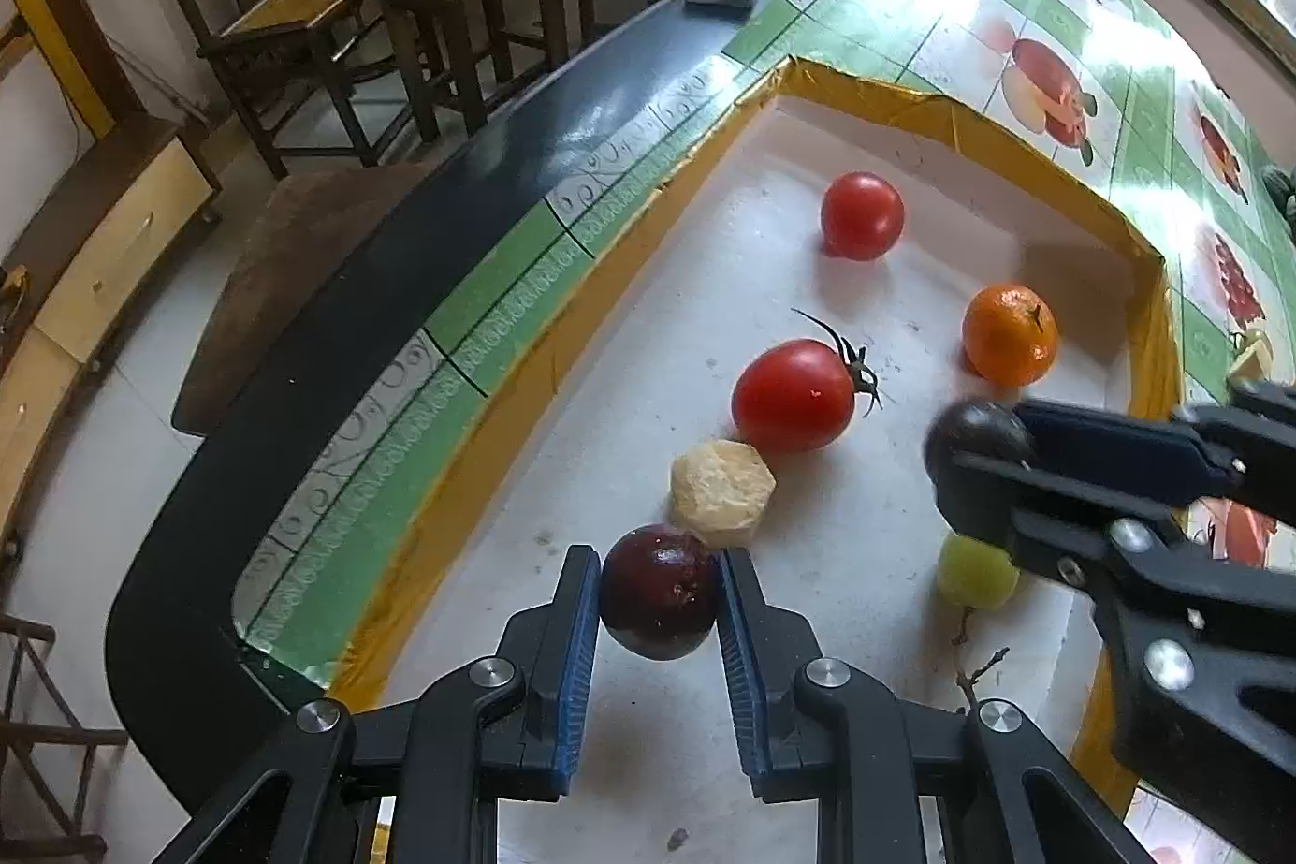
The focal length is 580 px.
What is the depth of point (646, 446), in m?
0.167
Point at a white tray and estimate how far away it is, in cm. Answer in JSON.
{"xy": [625, 764], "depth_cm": 13.5}
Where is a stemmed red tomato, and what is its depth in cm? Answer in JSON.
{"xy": [795, 396], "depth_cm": 14.7}
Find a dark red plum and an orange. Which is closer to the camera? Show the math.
Dark red plum: at (660, 605), depth ≈ 10.7 cm
Orange: at (1011, 335), depth ≈ 16.0 cm
Depths: 10.7 < 16.0
Answer: dark red plum
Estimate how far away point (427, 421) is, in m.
0.151
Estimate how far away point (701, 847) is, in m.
0.126
